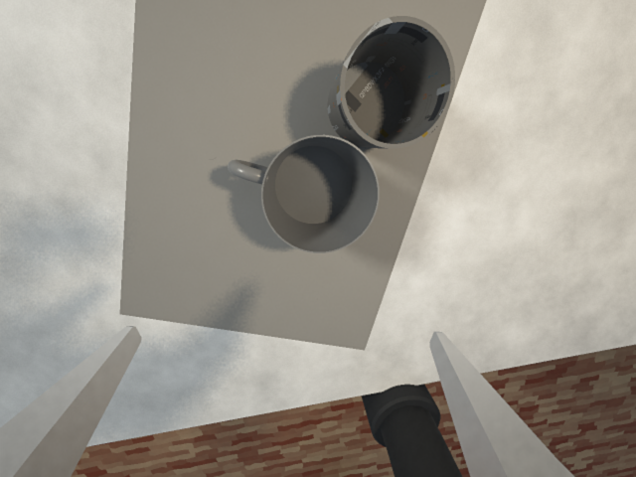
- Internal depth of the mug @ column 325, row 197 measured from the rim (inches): 2.6
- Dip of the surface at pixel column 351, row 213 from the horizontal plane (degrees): 85
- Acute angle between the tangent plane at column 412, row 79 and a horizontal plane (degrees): 88
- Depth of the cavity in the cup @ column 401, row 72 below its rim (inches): 2.8
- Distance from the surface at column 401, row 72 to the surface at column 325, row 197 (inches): 4.7
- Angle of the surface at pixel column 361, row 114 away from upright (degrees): 90
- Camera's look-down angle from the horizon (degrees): 72
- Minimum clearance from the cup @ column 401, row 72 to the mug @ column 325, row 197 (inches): 0.2
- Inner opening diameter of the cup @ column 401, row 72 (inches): 2.7
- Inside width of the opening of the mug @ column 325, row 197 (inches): 3.2
